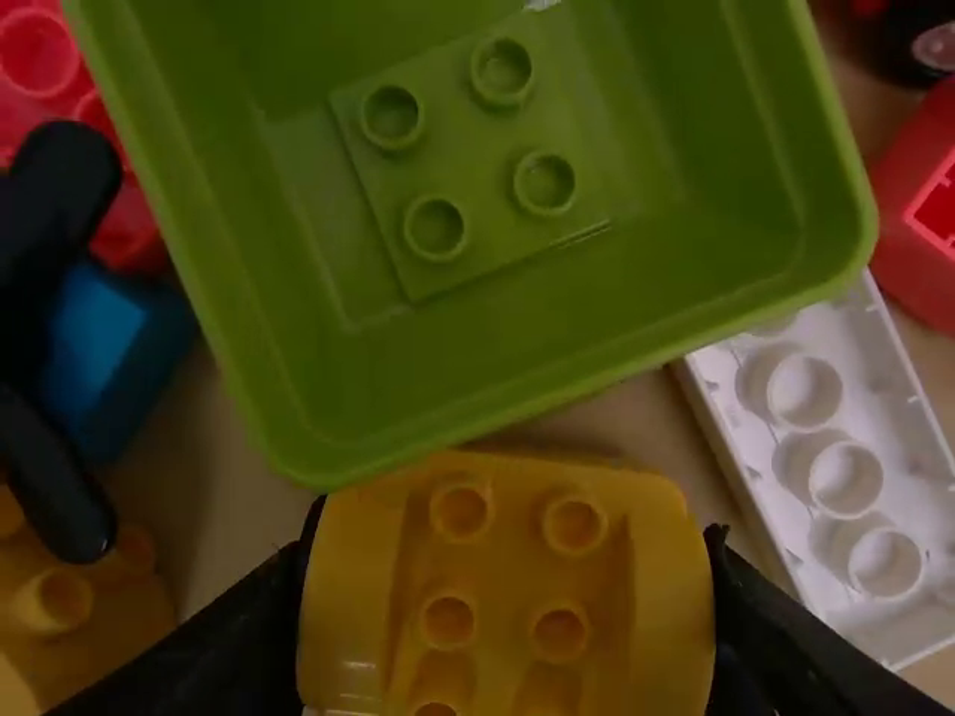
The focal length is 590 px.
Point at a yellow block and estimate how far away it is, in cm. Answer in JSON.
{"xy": [482, 585], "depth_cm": 7.8}
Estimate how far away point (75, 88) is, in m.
0.09
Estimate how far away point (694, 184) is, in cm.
7.5
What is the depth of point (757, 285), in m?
0.06
